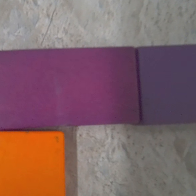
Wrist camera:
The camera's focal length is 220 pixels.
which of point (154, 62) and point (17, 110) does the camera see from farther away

point (154, 62)

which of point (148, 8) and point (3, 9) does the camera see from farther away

point (148, 8)

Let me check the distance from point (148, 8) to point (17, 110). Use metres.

0.079 m

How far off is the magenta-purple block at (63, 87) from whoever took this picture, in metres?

0.092 m

